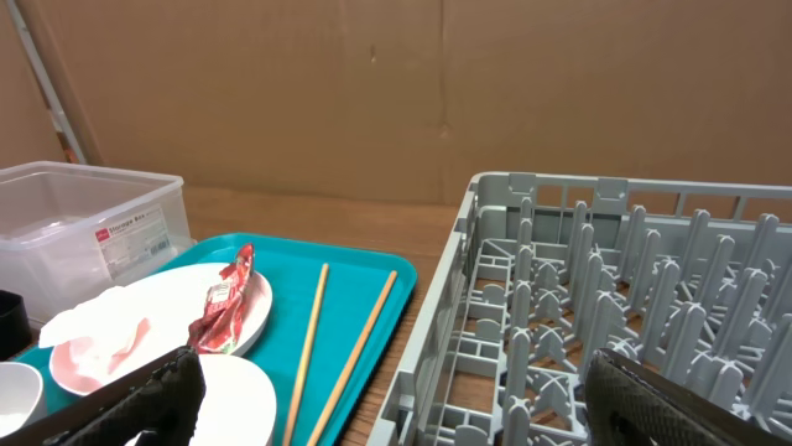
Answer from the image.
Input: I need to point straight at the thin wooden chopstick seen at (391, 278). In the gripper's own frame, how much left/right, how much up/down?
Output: left 3 millimeters, down 168 millimeters
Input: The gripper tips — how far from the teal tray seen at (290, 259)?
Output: 426 millimeters
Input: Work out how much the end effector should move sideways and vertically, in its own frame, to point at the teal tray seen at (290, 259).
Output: left 130 millimeters, down 180 millimeters
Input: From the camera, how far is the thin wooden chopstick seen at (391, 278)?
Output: 441 millimeters
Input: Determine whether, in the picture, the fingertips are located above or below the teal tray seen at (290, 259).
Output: below
